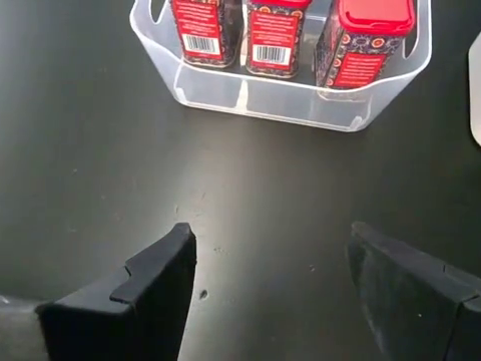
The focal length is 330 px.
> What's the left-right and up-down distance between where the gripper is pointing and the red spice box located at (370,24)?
Right: 7.2 cm / up: 8.1 cm.
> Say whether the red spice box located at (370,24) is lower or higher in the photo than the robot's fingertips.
Higher.
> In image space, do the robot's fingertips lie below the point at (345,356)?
No.
